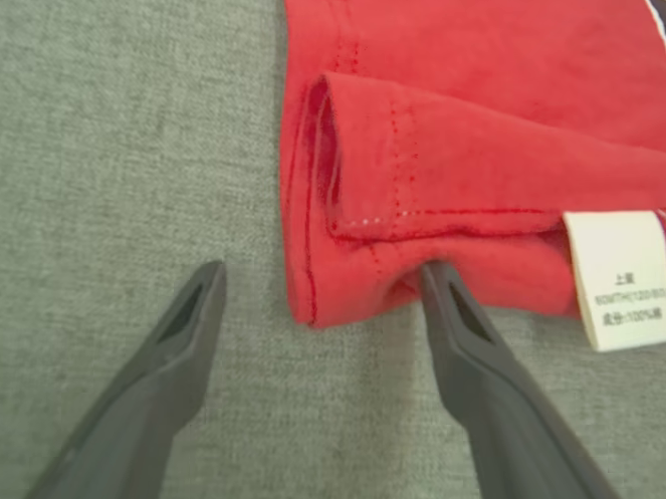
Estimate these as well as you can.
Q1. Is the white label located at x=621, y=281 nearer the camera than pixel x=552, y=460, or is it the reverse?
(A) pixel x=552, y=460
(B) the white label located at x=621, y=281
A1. (A) pixel x=552, y=460

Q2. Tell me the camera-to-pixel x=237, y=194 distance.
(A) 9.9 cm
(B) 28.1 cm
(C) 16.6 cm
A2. (A) 9.9 cm

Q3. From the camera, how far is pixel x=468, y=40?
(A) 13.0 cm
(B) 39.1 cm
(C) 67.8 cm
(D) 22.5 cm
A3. (A) 13.0 cm

